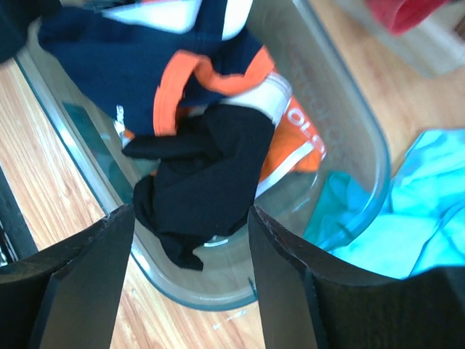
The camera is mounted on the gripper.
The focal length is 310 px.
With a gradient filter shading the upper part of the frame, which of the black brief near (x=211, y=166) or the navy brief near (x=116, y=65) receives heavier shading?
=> the navy brief
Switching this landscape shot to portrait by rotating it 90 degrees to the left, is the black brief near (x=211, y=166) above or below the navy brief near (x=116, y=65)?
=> above
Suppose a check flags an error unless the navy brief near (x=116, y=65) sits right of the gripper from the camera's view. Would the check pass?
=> no
